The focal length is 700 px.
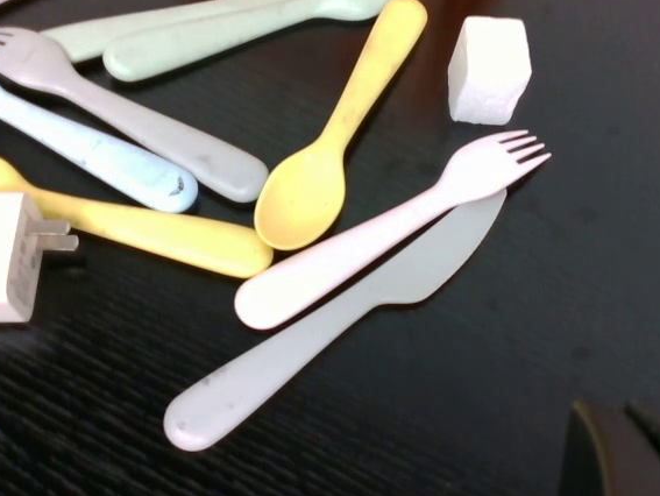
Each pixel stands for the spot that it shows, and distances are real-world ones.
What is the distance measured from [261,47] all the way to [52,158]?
0.359 feet

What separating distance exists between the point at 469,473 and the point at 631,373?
7.9 centimetres

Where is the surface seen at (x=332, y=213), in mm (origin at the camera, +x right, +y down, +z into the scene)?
(1, -14, 296)

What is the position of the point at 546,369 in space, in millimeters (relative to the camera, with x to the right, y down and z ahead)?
(85, 48, 276)

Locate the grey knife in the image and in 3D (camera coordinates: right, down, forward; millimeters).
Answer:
[331, 330], at (0, 32, 273)

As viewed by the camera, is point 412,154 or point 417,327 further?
point 412,154

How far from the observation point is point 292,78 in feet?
1.10

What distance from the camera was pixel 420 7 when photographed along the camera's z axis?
352 mm

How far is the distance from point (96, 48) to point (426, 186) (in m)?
0.16

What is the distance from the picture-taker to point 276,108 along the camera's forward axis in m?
0.33

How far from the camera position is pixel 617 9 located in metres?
0.37

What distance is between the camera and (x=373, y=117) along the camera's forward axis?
12.91 inches

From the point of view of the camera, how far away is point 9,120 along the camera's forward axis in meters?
0.31

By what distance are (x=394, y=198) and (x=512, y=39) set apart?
0.09 m

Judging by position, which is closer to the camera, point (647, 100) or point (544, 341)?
point (544, 341)

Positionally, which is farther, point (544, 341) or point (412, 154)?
point (412, 154)

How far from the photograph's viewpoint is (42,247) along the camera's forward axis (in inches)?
10.94

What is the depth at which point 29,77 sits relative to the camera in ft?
1.03
